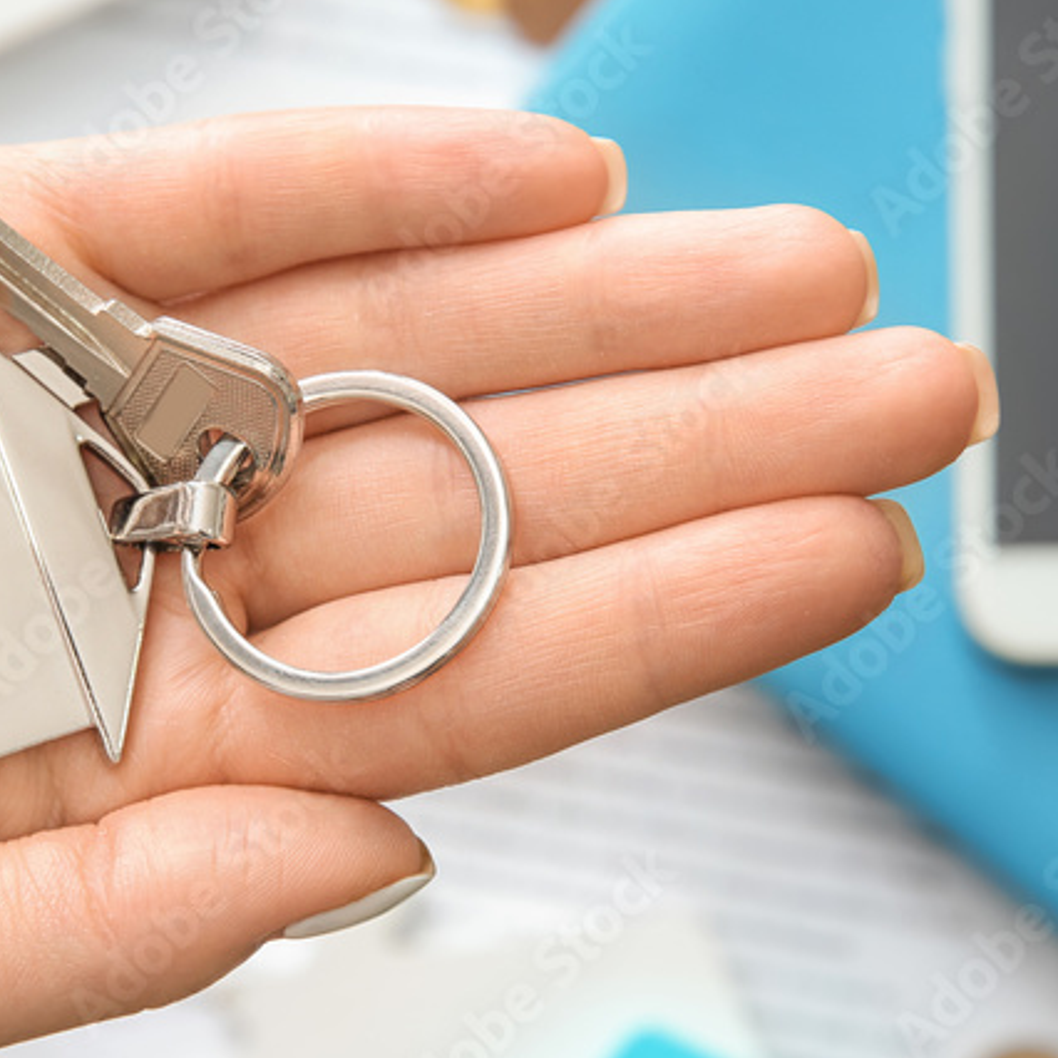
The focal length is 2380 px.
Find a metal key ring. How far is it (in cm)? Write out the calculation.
Position in the image: (455, 614)
Endpoints: (291, 696), (468, 415)
Size in the image = √((468 - 291)² + (696 - 415)²) = 332 px
Real size ≈ 3.4 cm
Distance from the camera = focal length · real size / size in the image = 2380 · 3.4 / 332 = 24.4 cm
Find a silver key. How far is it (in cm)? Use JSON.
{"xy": [108, 339], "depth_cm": 25.2}
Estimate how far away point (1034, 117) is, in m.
0.312
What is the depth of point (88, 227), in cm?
26.1
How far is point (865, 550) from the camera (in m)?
0.243
